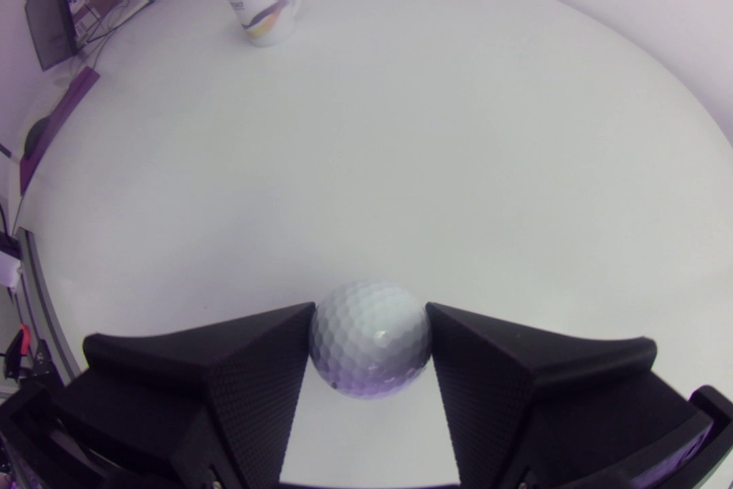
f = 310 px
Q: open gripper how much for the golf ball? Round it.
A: 5 centimetres
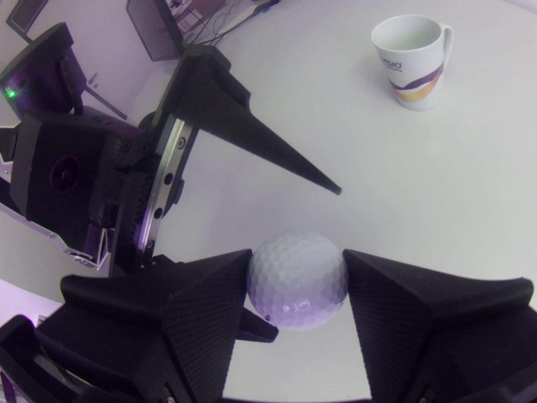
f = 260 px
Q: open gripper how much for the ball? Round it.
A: 5 centimetres
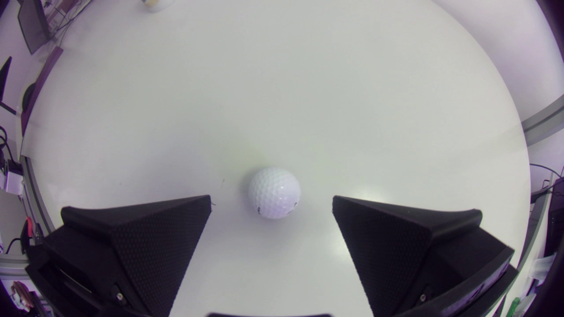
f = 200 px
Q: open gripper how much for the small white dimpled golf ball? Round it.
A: 4 centimetres
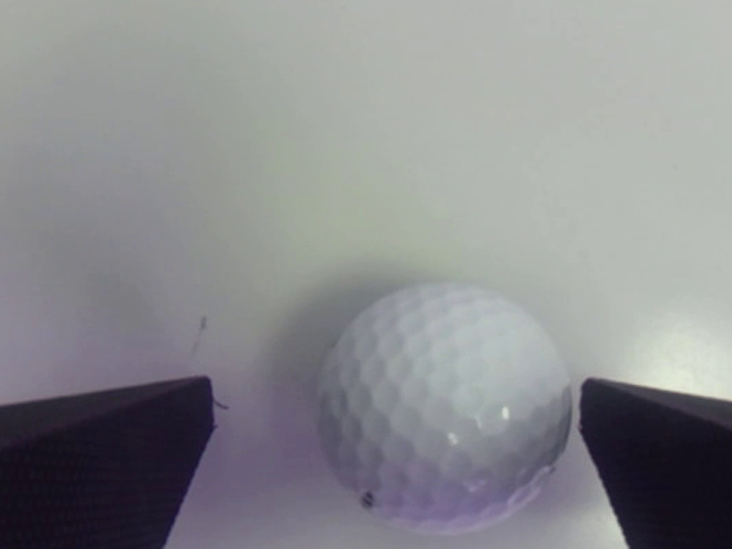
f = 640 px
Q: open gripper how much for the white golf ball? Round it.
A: 4 centimetres
